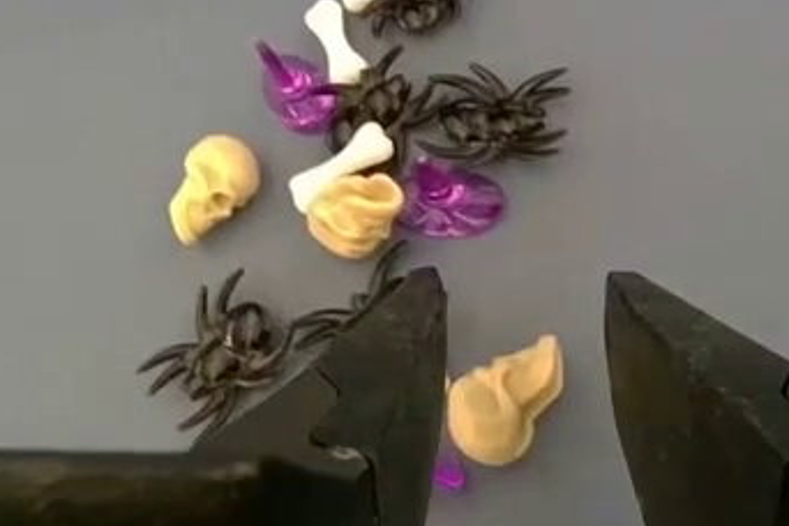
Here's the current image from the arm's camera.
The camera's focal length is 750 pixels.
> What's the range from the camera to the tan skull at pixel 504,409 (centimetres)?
12.4 centimetres
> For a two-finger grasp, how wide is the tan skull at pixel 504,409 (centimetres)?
1.5 centimetres
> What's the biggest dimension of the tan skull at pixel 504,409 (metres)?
0.022 metres
